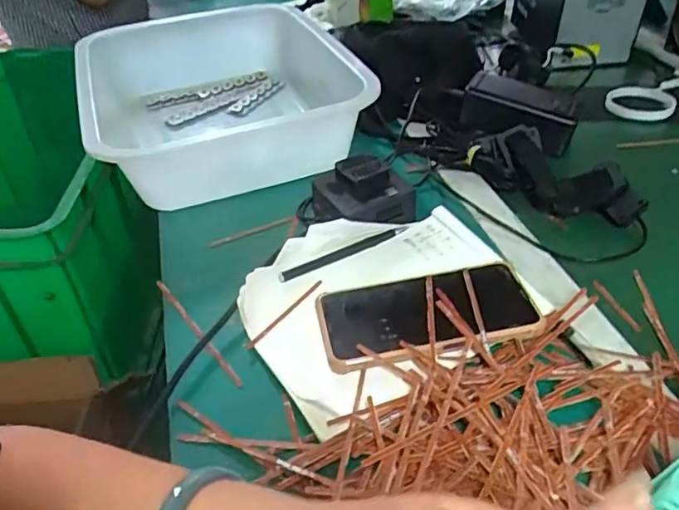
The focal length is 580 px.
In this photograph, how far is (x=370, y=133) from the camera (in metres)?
0.69

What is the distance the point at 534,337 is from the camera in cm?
42.6

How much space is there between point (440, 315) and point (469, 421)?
0.300ft

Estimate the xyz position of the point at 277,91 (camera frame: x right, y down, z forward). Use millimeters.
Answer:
(-87, -231, 818)

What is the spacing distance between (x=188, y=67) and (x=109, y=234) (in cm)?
28.2

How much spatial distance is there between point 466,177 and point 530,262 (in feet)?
0.47

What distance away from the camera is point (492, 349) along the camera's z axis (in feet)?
1.42

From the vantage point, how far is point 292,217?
572mm

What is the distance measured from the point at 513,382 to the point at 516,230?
0.664 ft

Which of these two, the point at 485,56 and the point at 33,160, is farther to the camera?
the point at 33,160

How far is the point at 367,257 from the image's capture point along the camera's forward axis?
1.693ft

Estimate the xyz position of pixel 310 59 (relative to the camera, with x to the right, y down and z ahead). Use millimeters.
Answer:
(-45, -299, 886)

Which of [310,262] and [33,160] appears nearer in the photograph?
[310,262]

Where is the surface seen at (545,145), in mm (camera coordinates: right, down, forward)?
(232, -123, 650)

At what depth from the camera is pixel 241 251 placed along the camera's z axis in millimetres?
554

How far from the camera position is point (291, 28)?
0.82 m

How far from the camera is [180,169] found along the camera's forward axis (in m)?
0.55

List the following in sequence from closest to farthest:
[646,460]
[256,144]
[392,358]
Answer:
[646,460] → [392,358] → [256,144]

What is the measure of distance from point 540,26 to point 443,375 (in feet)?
2.22

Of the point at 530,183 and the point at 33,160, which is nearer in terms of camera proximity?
the point at 530,183

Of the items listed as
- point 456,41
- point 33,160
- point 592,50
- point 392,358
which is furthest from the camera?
point 33,160

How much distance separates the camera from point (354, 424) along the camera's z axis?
37.8 cm

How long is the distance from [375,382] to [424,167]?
28.5cm
